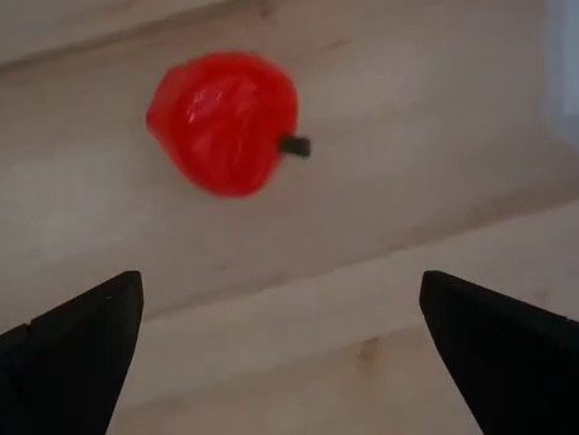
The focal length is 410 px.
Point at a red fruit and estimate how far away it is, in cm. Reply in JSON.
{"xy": [223, 120], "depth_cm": 14.2}
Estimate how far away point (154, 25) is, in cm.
18.0
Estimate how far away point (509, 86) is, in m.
0.195
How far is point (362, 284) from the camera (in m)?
0.217
